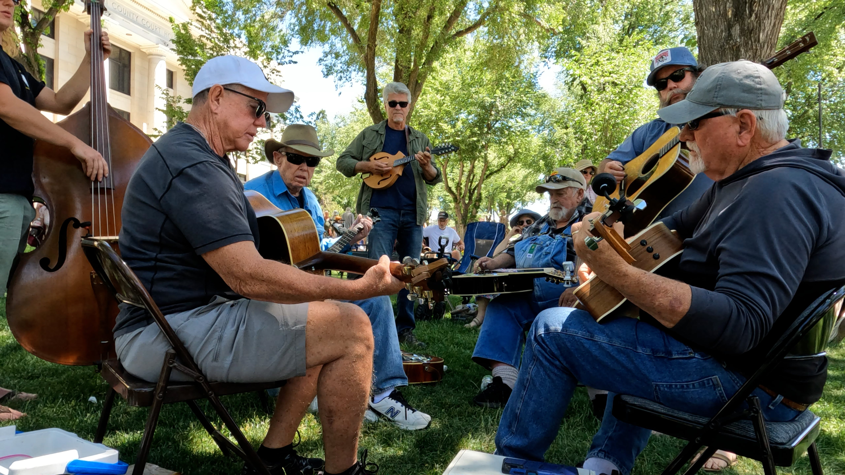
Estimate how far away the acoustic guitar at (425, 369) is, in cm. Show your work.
Edges: (403, 366), (443, 366)
Physical size ≈ 30.6 cm
Size in pixels = 443 − 403 = 40 px
Focal length ≈ 560 px
Depth = focal length × physical size / size in pixels = 560 × 30.6 / 40 = 428.4 cm
